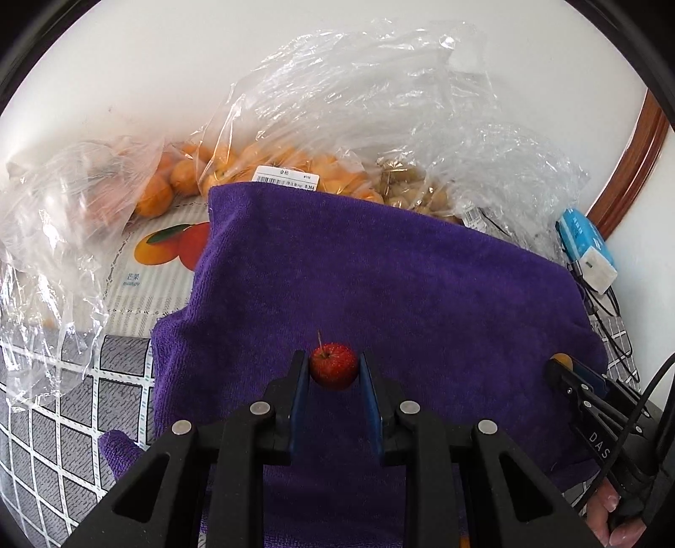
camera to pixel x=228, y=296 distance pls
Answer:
133 mm.
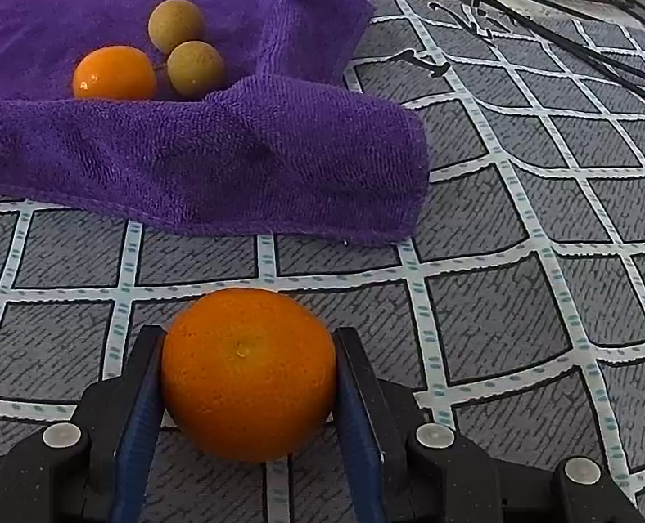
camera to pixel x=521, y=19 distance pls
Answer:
269 mm.
